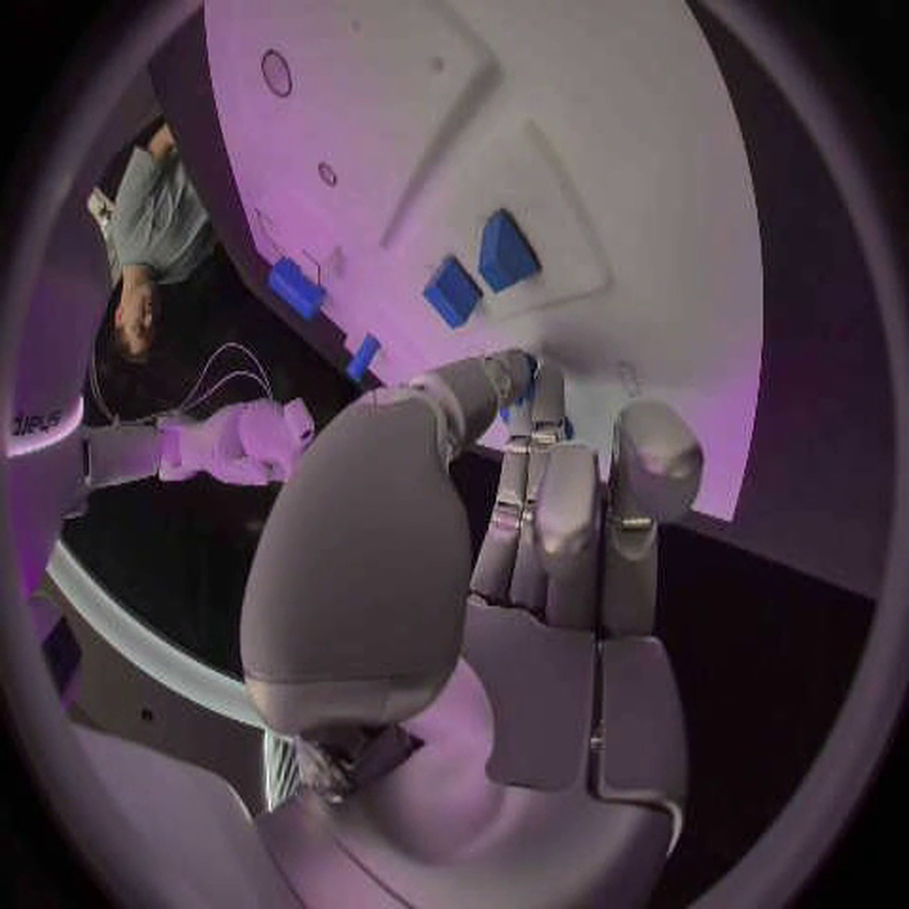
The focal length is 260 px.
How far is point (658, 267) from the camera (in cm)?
6.0
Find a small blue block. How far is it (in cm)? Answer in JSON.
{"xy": [453, 292], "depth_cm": 10.6}
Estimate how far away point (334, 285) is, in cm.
21.1
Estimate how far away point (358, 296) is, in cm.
20.2
